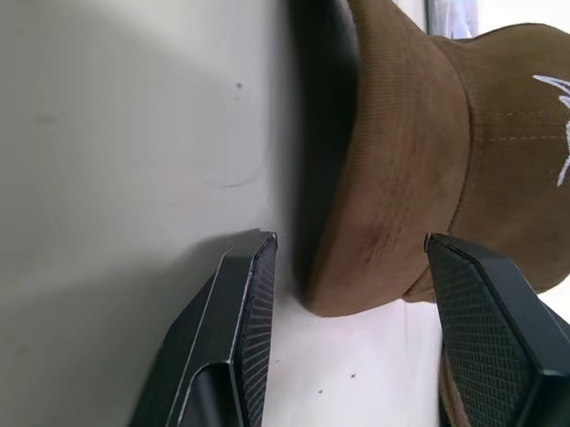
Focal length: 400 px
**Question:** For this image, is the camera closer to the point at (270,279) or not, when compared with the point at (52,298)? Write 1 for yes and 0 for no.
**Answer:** 0

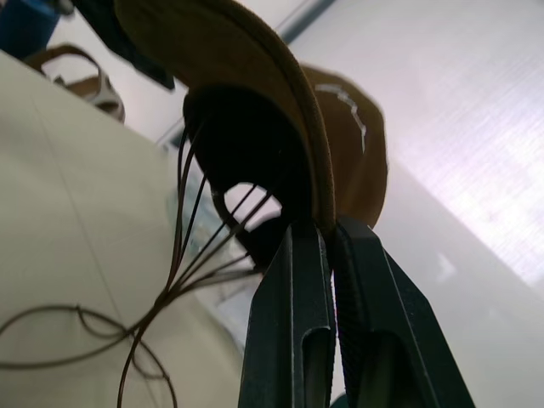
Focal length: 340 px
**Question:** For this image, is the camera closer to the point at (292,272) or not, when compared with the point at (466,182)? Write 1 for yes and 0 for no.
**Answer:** 1

